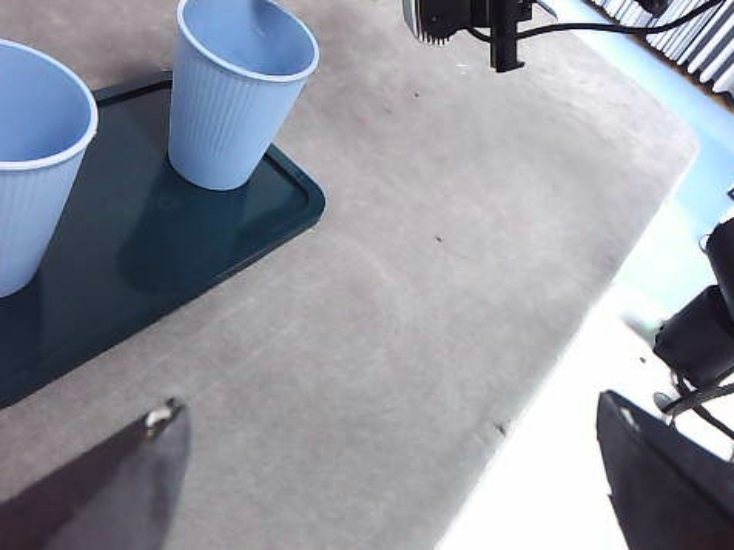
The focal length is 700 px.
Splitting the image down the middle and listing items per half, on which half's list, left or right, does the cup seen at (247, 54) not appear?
Right
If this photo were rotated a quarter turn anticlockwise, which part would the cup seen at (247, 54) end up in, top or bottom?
Bottom
